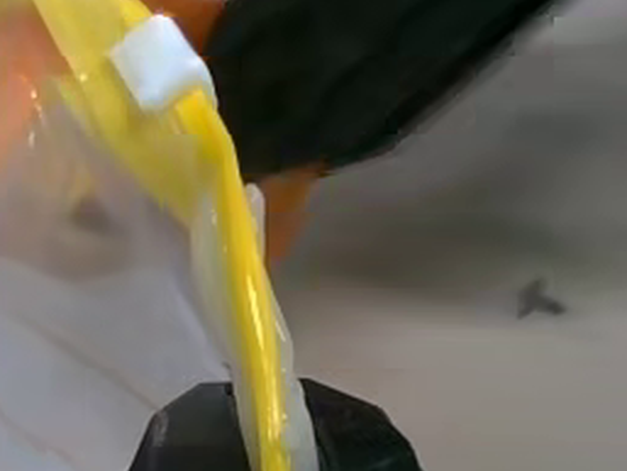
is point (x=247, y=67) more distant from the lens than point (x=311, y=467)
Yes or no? Yes
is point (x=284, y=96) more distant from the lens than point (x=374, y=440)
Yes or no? Yes
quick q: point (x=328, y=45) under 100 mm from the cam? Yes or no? No
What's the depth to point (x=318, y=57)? Roughly 144 mm.
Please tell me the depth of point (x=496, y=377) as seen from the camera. Roughly 152 mm.
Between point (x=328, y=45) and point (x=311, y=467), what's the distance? My estimate is 83 mm.
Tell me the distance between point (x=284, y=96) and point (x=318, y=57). About 8 mm apart.
